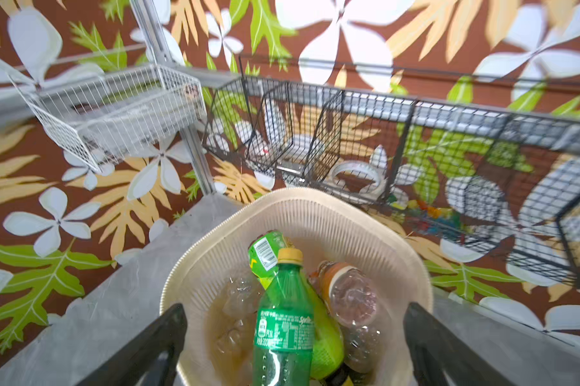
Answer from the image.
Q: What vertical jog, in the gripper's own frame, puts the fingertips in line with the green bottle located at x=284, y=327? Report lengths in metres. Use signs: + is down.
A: 0.114
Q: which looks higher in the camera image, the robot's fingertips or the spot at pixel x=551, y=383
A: the robot's fingertips
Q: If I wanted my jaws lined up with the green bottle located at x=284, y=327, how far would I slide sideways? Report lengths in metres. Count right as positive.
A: -0.006
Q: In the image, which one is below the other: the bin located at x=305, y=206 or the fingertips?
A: the fingertips
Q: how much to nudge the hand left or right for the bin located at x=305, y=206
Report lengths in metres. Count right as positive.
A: 0.025
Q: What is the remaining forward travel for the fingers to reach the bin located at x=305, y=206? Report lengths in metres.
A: 0.247
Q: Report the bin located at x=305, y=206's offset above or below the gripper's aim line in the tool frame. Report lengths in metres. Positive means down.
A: 0.094
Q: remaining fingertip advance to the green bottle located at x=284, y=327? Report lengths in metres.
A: 0.069
